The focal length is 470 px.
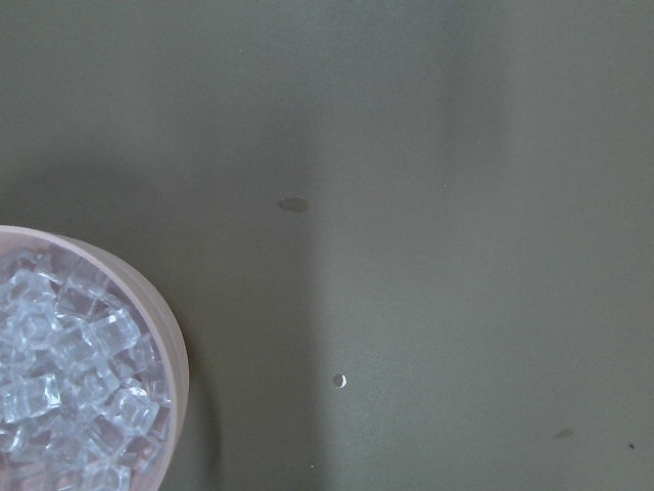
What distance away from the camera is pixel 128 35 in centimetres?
34.8

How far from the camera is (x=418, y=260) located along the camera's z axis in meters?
0.346

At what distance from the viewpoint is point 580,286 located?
0.339m

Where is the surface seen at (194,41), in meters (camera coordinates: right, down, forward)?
(-0.098, -0.148, 0.345)

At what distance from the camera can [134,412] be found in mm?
310

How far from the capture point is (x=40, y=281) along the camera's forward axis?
1.002 feet

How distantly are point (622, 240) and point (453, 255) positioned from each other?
0.119m

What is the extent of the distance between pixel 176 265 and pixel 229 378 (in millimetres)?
96

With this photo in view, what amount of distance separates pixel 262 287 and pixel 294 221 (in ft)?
0.184

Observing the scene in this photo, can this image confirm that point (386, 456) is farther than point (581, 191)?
Yes

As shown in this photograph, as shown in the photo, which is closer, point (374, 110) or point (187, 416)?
point (374, 110)

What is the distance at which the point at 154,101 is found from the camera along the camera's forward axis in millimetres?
350

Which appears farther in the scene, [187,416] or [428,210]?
[187,416]

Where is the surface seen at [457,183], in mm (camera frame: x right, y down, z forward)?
(93, -43, 339)

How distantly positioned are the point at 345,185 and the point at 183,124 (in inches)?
5.07

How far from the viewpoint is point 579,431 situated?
1.138 ft

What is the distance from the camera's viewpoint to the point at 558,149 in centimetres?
33.2

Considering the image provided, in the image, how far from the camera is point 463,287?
34.5cm

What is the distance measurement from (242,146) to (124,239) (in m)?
0.116

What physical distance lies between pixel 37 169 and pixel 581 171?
0.402m

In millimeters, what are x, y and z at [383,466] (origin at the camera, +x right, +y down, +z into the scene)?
(42, 170, 360)
